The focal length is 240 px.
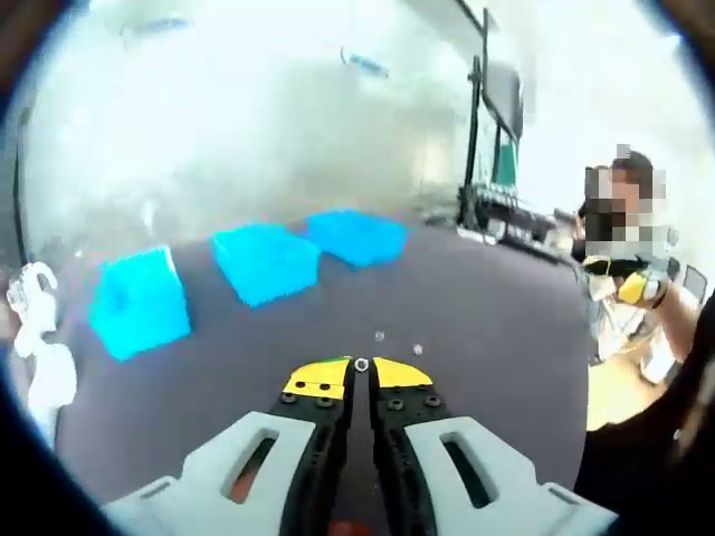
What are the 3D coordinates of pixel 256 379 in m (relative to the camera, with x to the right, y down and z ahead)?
(-0.093, 0.104, 0.172)

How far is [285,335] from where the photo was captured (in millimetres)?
230

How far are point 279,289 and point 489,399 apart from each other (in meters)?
0.267

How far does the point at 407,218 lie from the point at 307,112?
0.461 meters

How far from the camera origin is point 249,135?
463mm

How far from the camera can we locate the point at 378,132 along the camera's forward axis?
75.8 cm

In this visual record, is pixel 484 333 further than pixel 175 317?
Yes

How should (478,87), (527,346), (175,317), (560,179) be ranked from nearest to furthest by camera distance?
(175,317), (527,346), (478,87), (560,179)

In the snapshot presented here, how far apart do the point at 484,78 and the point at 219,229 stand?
2.647 ft

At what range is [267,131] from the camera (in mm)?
490

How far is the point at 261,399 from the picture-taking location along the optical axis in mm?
154

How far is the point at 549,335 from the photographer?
0.239 meters

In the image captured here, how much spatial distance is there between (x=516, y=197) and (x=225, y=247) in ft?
2.540

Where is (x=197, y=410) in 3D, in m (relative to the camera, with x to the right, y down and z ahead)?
(-0.133, 0.121, 0.124)

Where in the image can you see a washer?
(361, 364)

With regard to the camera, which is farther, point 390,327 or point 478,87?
point 478,87

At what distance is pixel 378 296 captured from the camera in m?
0.320

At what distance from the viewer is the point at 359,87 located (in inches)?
24.46
